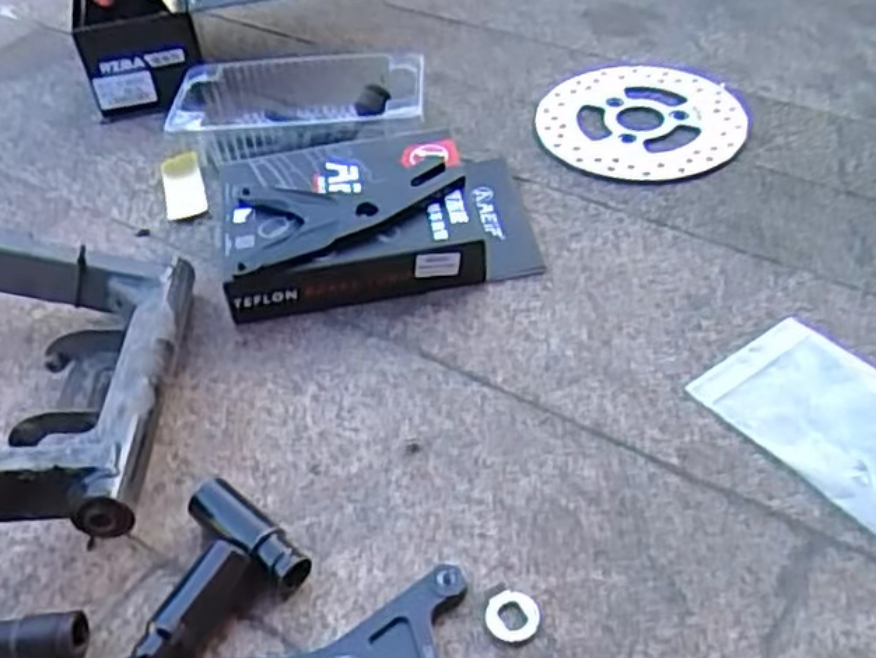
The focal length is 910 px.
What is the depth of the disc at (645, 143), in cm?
77.5
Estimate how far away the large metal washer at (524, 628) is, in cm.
46.7
